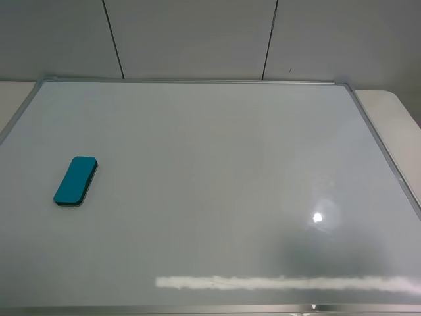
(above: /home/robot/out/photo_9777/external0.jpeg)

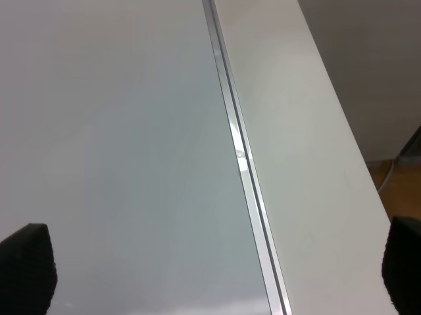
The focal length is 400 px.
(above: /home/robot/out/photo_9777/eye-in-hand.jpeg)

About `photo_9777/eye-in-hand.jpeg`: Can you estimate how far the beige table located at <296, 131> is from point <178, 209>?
0.174 m.
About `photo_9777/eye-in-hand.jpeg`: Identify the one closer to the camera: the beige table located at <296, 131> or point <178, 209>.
Point <178, 209>.
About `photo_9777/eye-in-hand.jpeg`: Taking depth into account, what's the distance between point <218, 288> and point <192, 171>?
0.130 m.
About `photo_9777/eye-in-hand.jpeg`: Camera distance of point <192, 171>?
0.430 m.
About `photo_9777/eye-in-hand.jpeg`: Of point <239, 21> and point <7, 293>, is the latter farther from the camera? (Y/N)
N.
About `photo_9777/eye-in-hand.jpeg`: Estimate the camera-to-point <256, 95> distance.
0.509 m.
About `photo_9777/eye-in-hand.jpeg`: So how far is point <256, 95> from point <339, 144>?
0.120 m.
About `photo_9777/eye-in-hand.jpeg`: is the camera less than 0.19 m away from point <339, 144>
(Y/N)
N.
